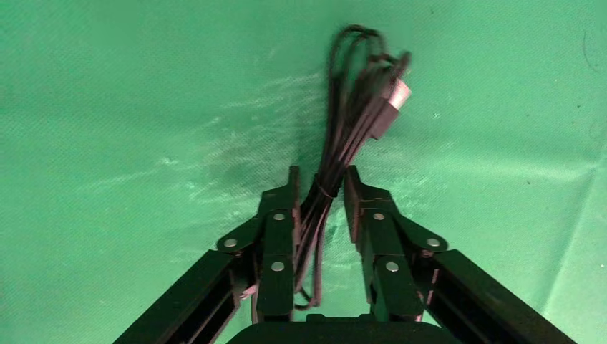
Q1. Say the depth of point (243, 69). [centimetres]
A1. I'd estimate 13.6cm.

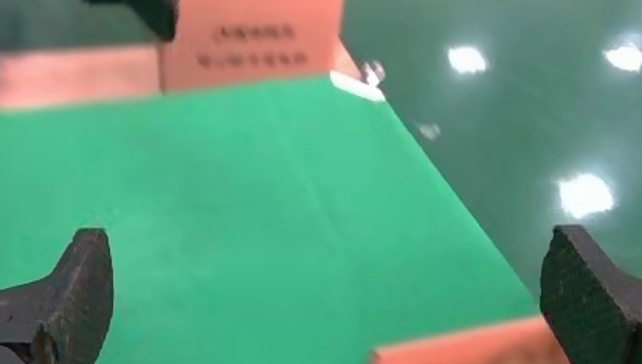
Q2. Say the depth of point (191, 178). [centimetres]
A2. I'd estimate 72.5cm.

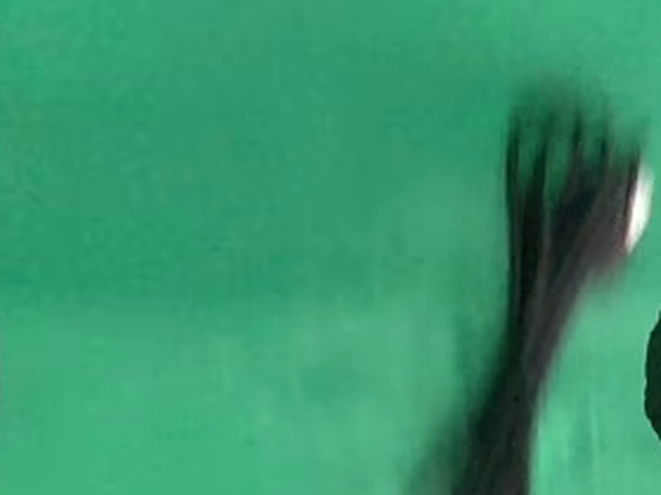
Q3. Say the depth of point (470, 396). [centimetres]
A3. I'd estimate 28.8cm.

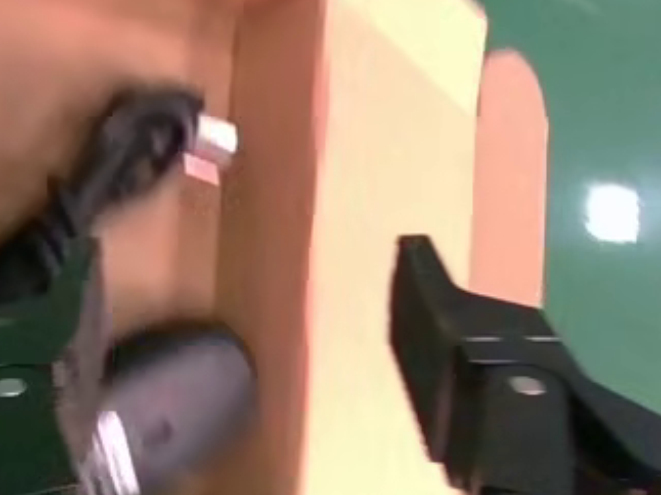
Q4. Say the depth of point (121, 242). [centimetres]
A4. I'd estimate 33.3cm.

